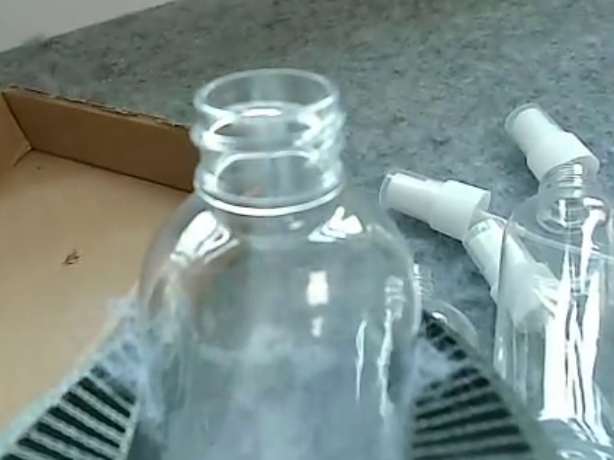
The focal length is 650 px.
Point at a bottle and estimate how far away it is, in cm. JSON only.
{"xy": [279, 306], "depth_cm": 10.4}
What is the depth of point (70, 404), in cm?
10.3
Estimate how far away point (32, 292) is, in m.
0.294
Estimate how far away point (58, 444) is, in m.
0.095
